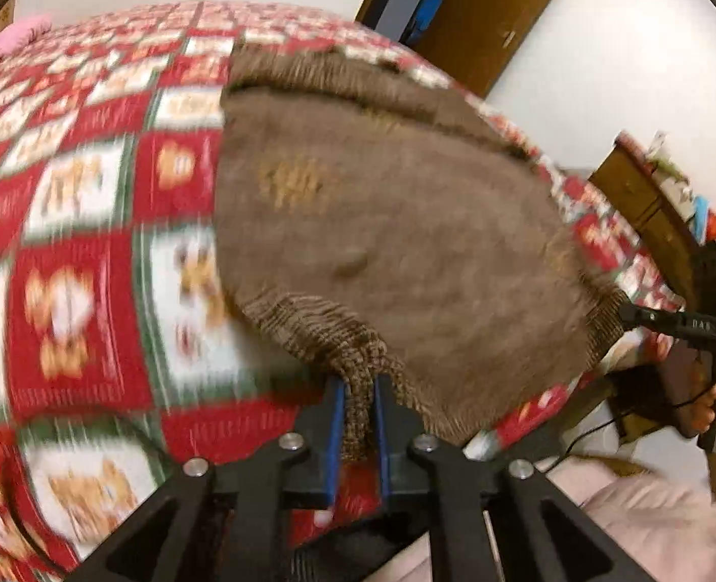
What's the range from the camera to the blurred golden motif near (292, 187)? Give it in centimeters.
It's about 18.7 cm away.
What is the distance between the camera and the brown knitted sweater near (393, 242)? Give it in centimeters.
19.5 cm.
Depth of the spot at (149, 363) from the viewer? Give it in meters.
It's 0.113 m away.
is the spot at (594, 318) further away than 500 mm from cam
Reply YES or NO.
NO
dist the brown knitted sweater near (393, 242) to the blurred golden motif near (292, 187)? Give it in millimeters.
About 74 mm, straight-line.
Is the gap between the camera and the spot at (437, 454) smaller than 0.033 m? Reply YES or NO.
NO
